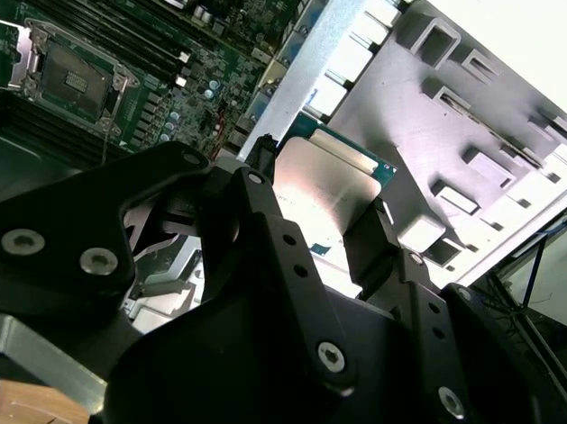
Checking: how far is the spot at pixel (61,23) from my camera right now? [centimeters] 29.8 cm, roughly.
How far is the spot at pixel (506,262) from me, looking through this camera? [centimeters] Approximately 136.9 cm.
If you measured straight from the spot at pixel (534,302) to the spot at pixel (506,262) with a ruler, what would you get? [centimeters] About 27.1 cm, straight-line.
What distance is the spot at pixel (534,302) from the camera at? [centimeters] 146.4 cm or so.
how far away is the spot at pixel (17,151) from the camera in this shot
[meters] The spot at pixel (17,151) sits about 0.352 m away.
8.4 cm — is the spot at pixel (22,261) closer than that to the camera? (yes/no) Yes
